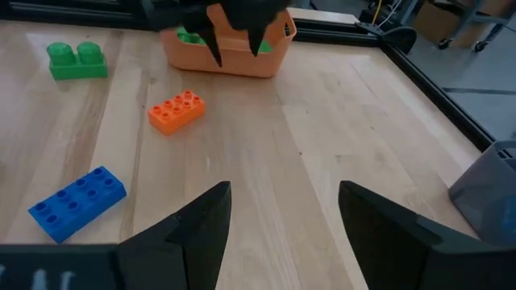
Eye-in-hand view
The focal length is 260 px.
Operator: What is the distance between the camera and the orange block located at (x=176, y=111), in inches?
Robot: 12.2 in
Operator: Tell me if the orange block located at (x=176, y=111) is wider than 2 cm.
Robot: yes
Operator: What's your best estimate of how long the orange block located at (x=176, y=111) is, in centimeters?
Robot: 6.8 cm
